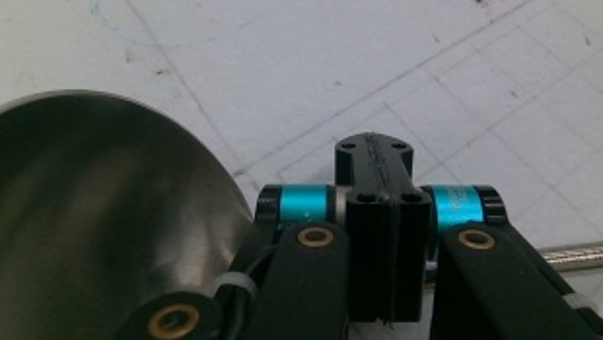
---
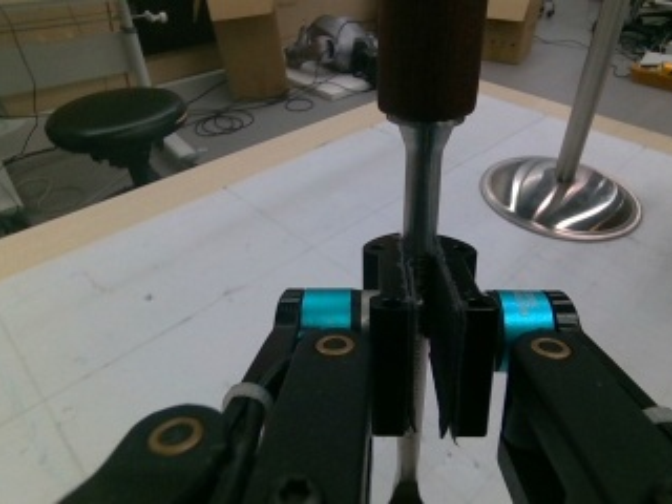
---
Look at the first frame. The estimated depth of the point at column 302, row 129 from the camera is 125 mm.
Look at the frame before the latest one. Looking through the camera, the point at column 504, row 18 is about 143 mm away.
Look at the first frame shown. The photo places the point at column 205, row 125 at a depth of 128 mm.
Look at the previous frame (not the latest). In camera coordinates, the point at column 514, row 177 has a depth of 114 mm.
